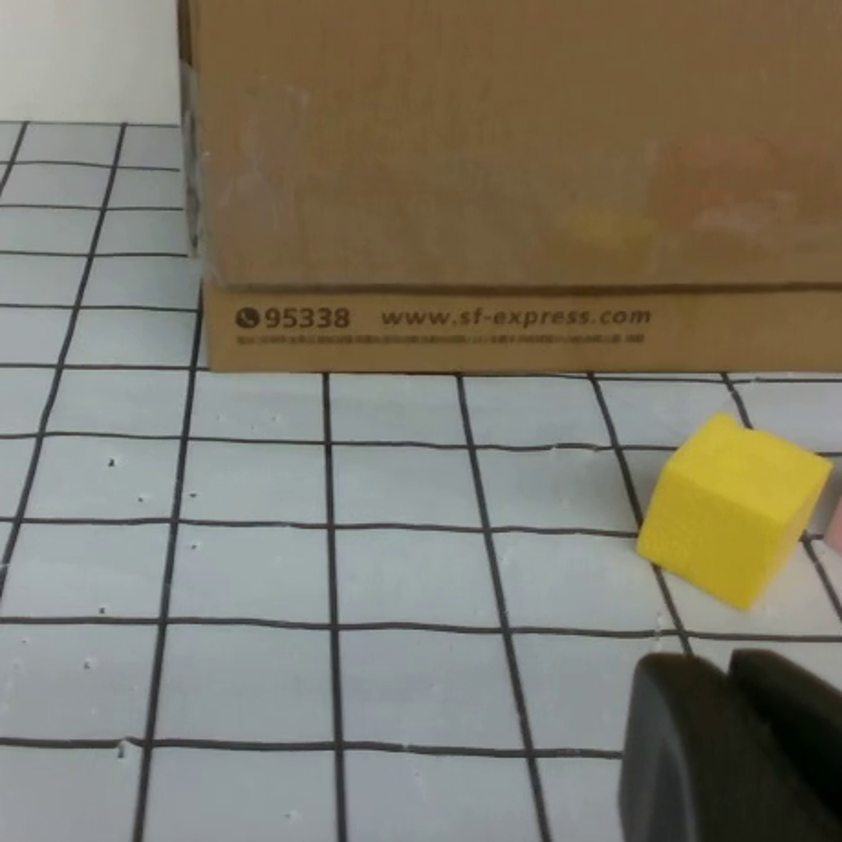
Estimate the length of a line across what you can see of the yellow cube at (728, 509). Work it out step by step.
True span ≈ 4.9 cm
Edges: (692, 581), (766, 434)
Span in pixels = √((766 − 692)² + (581 − 434)²) = 165 px
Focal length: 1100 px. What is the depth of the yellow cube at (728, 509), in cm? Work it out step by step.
Depth = focal length × true span ÷ span in pixels = 1100 × 4.9 ÷ 165 = 32.7 cm
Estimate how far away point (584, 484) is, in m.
0.37
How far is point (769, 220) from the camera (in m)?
0.37
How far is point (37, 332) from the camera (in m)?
0.43
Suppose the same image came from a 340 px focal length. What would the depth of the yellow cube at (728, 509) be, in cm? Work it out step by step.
Depth = focal length × true span ÷ span in pixels = 340 × 4.9 ÷ 165 = 10.1 cm
